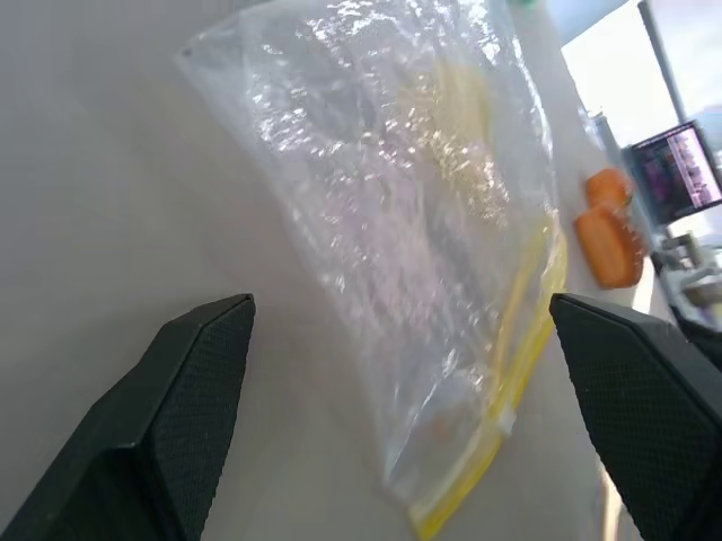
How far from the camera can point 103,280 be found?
0.083m

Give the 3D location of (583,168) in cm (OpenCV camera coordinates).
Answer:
(26.4, -12.5, 52.5)

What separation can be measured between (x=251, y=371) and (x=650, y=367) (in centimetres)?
7.5

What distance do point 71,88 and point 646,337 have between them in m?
0.116

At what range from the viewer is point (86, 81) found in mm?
92

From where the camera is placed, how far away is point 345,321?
0.119 m

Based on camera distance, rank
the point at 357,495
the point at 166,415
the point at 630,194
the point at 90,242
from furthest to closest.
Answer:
1. the point at 630,194
2. the point at 357,495
3. the point at 90,242
4. the point at 166,415

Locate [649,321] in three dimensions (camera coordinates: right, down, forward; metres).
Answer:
(0.049, 0.008, 0.074)

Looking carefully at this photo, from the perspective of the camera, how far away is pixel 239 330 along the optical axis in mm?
91

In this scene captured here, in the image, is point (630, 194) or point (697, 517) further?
point (630, 194)

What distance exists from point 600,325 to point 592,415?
0.058 feet

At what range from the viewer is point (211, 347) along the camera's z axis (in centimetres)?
7.7

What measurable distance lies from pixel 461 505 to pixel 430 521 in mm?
17

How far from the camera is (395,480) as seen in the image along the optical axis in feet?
0.398

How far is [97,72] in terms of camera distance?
95mm

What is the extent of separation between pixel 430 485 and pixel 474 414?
36 mm

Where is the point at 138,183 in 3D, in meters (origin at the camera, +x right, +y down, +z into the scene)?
(-0.047, -0.019, 0.094)

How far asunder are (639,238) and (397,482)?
0.366 meters

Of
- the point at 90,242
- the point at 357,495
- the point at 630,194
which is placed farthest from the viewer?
the point at 630,194

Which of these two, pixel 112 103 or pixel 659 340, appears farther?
pixel 112 103

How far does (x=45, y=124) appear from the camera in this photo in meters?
0.085

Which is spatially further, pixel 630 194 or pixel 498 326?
pixel 630 194

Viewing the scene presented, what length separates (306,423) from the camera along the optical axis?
10.4 cm
